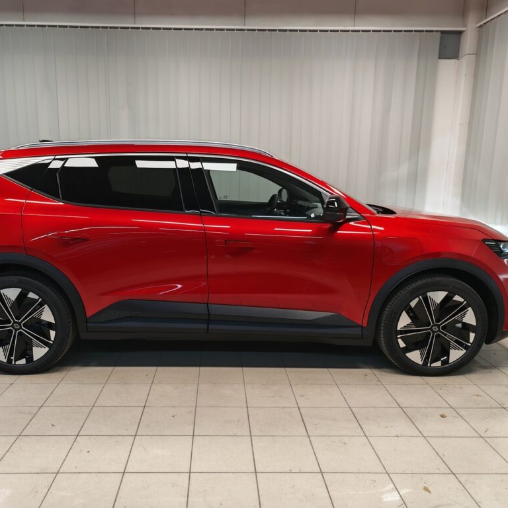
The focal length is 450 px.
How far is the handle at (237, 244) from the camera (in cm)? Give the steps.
Endpoints: (223, 243), (254, 246)
Physical size: about 20.1 cm
Apparent size = sqrt((254 - 223)^2 + (246 - 243)^2) = 31 px
Depth = focal length * physical size / apparent size = 450 * 20.1 / 31 = 291.8 cm
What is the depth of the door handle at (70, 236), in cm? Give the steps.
Endpoints: (48, 234), (89, 237)
Physical size: about 26.8 cm
Apparent size = sqrt((89 - 48)^2 + (237 - 234)^2) = 41 px
Depth = focal length * physical size / apparent size = 450 * 26.8 / 41 = 294.1 cm
